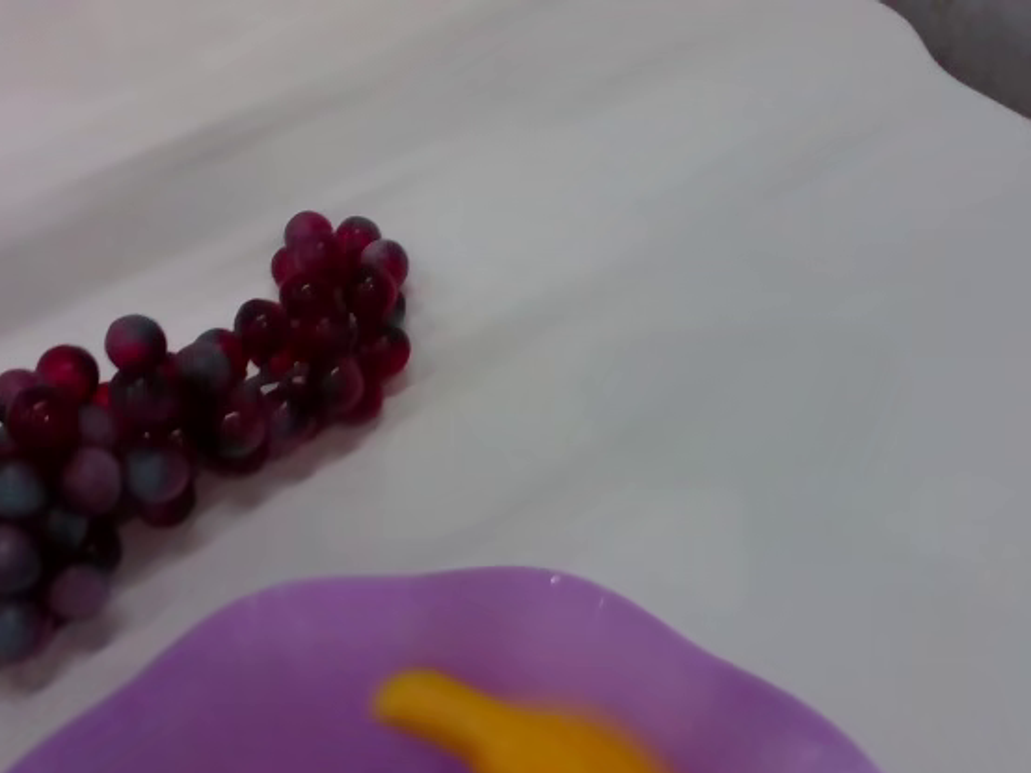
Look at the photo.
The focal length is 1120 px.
Please report the distance between the lens and the grape at [90, 485].
Answer:
12 inches
Find the distance between the purple dish and the camera.
Answer:
11 inches
